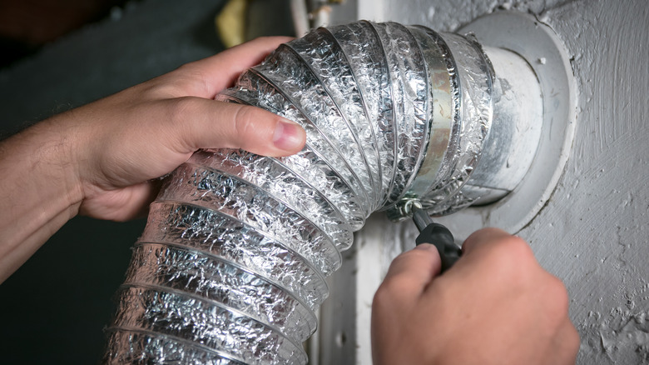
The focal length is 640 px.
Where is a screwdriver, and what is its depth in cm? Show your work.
Location: (435, 237)
Endpoints: (412, 204), (454, 262)
Size in pixels = sqrt((454 - 412)^2 + (262 - 204)^2) = 72 px
Physical size ≈ 5.0 cm
Distance from the camera = focal length * physical size / size in pixels = 640 * 5.0 / 72 = 44.4 cm
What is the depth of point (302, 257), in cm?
42.2
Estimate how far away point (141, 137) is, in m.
0.467
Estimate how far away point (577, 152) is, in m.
0.483
